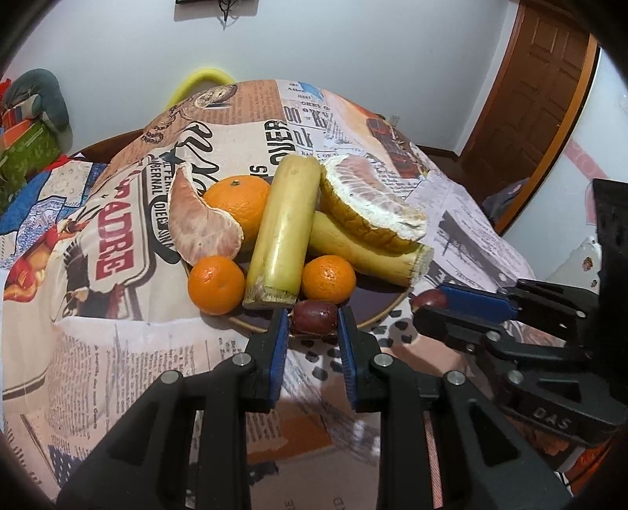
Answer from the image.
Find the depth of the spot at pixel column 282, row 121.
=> About 36.8 cm
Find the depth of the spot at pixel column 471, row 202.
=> About 33.5 cm
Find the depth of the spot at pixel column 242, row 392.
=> About 6.6 cm
